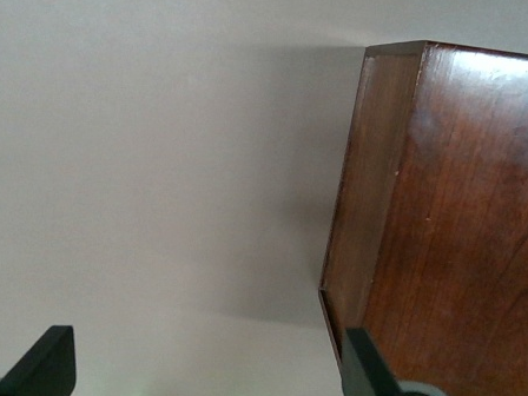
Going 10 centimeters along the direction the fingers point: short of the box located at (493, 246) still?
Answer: Yep
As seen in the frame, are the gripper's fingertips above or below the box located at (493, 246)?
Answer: Below
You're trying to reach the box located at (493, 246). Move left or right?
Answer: right
